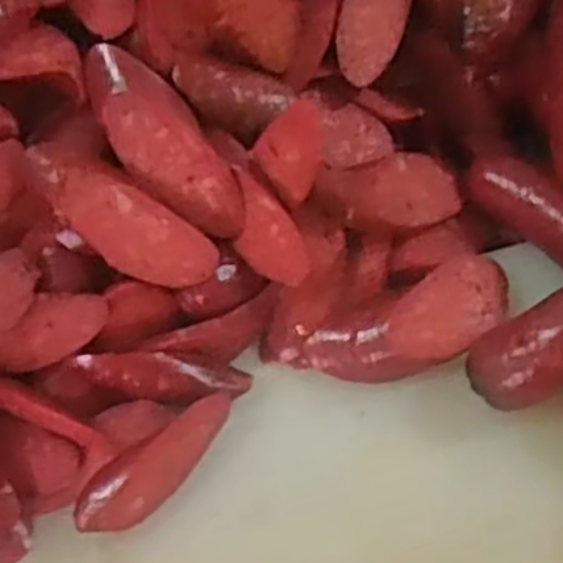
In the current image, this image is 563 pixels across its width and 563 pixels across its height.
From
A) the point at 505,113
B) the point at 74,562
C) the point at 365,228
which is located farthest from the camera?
the point at 505,113

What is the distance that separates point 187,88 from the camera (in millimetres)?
418

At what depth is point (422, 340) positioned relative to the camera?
41.3 centimetres

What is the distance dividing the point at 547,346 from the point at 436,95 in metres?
0.17

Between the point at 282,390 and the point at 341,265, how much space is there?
6.7 cm

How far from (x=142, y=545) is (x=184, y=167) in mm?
166

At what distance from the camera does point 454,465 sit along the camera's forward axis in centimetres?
40.2

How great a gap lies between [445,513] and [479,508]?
1.6 centimetres

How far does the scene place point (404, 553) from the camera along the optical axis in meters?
0.39

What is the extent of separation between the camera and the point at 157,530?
1.282 ft

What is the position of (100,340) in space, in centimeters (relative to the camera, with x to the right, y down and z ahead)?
(-8.1, 2.7, 41.0)

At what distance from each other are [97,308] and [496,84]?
26.0 centimetres

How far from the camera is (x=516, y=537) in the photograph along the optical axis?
38.6 centimetres

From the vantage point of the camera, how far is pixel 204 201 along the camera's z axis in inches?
16.09

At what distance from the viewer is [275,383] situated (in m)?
0.43

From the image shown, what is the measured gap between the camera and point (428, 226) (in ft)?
1.47

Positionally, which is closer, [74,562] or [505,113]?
[74,562]

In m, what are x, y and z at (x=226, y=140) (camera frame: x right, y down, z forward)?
(-0.024, -0.064, 0.421)

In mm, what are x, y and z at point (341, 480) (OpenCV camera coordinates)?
(27, 90, 398)

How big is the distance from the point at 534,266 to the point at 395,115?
4.25 inches

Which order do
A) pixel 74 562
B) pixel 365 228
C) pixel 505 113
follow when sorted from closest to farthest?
1. pixel 74 562
2. pixel 365 228
3. pixel 505 113

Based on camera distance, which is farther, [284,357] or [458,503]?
[284,357]

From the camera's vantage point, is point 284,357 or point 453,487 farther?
point 284,357
